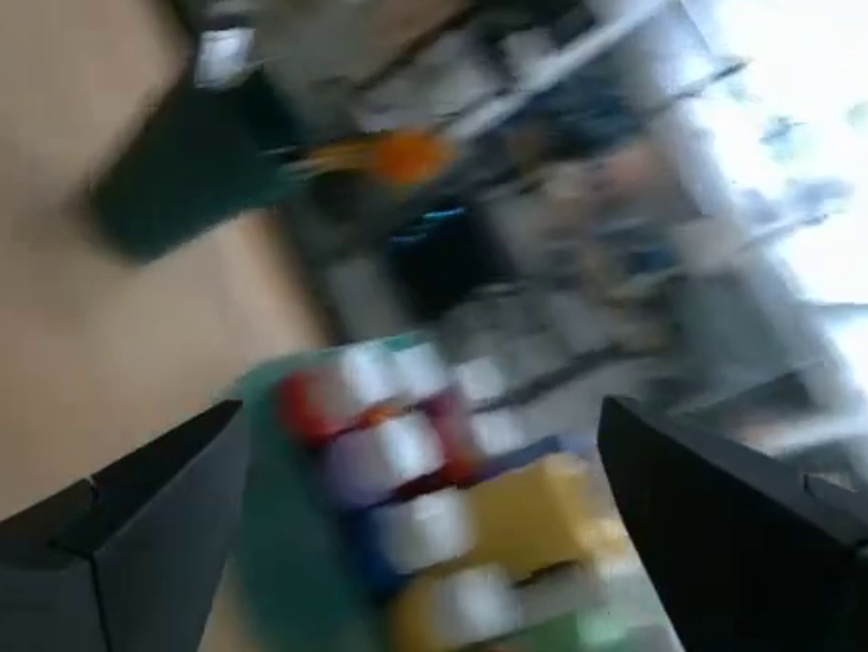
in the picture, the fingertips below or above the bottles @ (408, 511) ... above
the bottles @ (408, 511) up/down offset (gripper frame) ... 10.8 cm down
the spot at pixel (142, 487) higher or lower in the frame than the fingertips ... lower
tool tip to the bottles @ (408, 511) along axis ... 11.1 cm
